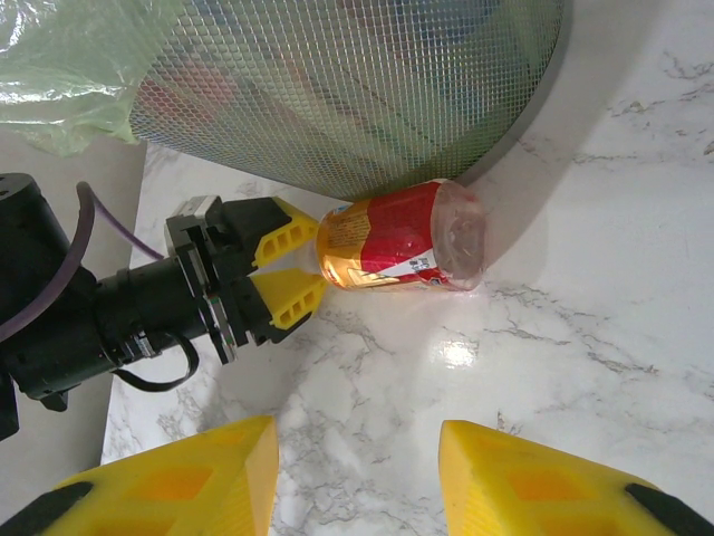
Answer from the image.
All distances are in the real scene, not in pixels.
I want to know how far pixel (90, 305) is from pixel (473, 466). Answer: Approx. 24.9 cm.
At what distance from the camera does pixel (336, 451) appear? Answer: Approx. 31.7 cm.
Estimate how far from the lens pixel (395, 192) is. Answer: Approx. 25.1 cm.
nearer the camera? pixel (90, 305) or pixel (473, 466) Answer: Pixel (473, 466).
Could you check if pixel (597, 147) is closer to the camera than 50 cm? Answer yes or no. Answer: Yes.
